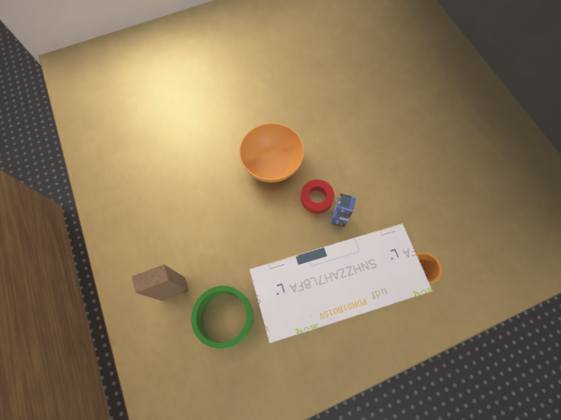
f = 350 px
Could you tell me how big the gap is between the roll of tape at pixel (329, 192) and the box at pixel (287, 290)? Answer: 88 mm
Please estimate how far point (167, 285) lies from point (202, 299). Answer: 62 mm
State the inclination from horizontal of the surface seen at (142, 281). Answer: 0 deg
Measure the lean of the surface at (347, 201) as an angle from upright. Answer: 90 deg
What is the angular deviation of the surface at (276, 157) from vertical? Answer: 90 deg
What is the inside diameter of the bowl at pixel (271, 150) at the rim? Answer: 113 mm
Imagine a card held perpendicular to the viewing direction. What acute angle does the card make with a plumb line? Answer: 70 deg
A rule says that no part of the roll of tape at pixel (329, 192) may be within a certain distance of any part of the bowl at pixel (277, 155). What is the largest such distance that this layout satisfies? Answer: 28 mm
